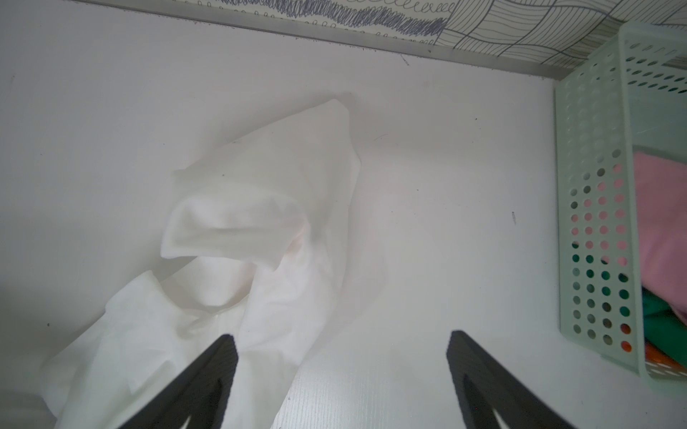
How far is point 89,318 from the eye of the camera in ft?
0.850

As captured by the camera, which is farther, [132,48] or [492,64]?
[492,64]

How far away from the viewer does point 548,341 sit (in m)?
0.292

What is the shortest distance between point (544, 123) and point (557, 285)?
0.201 m

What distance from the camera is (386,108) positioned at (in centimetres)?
32.0

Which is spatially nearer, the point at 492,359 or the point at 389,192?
the point at 492,359

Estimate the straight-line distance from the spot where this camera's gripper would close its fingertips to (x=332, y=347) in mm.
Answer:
202

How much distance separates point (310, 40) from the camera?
32.9 centimetres

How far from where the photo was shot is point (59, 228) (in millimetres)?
269

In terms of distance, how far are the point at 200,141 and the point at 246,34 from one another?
15.0 cm

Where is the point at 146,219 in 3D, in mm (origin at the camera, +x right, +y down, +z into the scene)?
(-224, 9, 278)

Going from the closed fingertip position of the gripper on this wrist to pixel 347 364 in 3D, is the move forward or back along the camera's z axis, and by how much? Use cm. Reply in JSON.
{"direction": "forward", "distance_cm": 17.8}

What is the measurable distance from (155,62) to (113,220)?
19.2 centimetres

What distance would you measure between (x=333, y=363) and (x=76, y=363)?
27.0 centimetres

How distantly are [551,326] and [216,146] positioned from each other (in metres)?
0.460

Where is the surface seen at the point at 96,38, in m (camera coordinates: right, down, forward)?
(-0.310, -0.204, 0.304)

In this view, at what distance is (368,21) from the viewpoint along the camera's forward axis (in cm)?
32.4

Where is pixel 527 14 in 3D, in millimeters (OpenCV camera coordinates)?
(223, -219, 286)

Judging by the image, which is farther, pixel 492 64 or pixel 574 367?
pixel 492 64

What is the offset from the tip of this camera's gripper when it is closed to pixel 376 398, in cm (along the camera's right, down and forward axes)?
(4.0, 14.6, 17.5)

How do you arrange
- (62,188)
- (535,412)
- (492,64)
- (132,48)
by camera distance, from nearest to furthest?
(535,412) < (62,188) < (132,48) < (492,64)

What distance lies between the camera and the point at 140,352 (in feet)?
0.846

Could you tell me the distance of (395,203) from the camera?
300 mm

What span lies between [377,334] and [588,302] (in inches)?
9.13

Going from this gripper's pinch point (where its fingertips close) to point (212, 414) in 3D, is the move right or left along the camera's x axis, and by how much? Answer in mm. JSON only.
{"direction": "left", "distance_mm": 44}

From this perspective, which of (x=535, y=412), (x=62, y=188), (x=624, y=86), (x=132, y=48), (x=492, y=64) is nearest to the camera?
(x=535, y=412)

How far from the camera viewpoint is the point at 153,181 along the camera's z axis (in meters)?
0.284
